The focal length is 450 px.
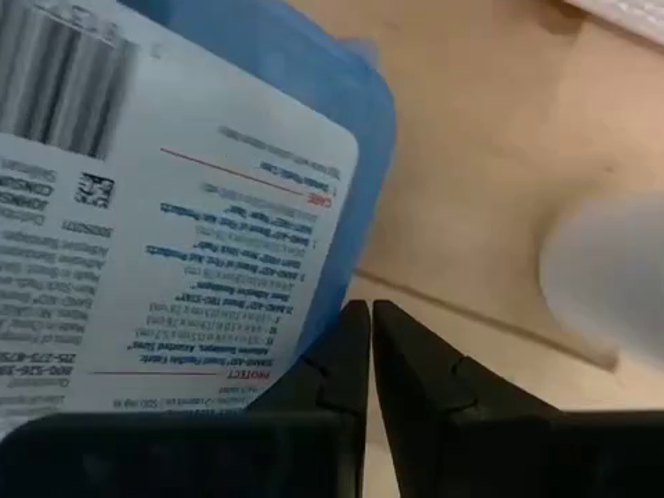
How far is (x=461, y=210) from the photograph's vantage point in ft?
0.36

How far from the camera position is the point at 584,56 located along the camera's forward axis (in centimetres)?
10.6

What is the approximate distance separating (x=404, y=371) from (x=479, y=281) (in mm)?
44

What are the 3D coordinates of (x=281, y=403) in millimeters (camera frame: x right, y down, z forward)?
(-7, 21, 60)

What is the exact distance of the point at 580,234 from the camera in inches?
4.04

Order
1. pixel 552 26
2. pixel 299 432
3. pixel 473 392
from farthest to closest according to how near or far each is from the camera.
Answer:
pixel 552 26
pixel 473 392
pixel 299 432

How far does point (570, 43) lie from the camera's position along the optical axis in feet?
0.35

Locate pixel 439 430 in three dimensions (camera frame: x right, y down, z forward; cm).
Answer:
(1.4, 2.5, 6.0)

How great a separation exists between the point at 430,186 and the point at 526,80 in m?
0.03

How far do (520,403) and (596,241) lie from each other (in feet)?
0.18

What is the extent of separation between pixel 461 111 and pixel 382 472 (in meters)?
0.09

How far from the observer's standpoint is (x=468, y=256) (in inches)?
4.33

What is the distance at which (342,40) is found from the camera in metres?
0.11

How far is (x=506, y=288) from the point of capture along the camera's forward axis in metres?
0.11

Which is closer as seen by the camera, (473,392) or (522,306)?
(473,392)

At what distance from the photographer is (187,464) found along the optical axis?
36mm

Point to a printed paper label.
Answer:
(101, 278)

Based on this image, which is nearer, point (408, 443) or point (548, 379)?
point (408, 443)
